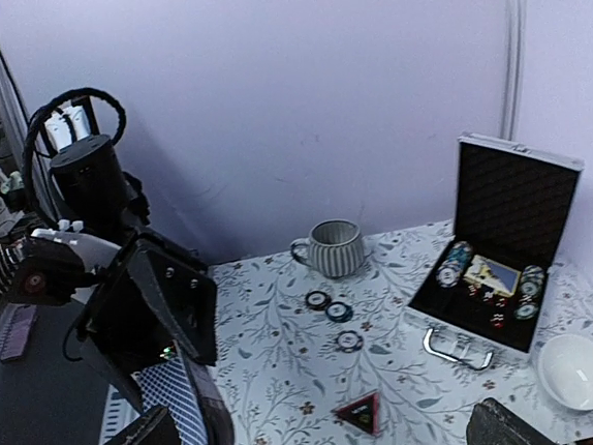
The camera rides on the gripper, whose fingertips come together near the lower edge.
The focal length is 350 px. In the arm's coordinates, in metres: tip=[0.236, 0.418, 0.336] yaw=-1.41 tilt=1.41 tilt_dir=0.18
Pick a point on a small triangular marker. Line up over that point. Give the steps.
Small triangular marker: at (361, 413)
Going straight down, the gripper lands: below the image
Gap right in the image ≈ 0.022 m
Gap up in the image ≈ 0.173 m
Image right, in the arm's axes = (cos(yaw), sin(yaw)) = (cos(-1.41), sin(-1.41)) = (0.160, -0.987)
Image up, in the arm's axes = (-sin(yaw), cos(yaw)) = (0.987, 0.160)
Move = gap right · image right + gap up · image up = 0.022 · (0.160, -0.987) + 0.173 · (0.987, 0.160) = (0.174, 0.006) m
Target = tip + move = (0.236, 0.418) + (0.174, 0.006) = (0.410, 0.424) m
Distance to move = √(0.174² + 0.006²) = 0.174 m
Lined up already (within 0.02 m)? 0.174 ≥ 0.02, so no
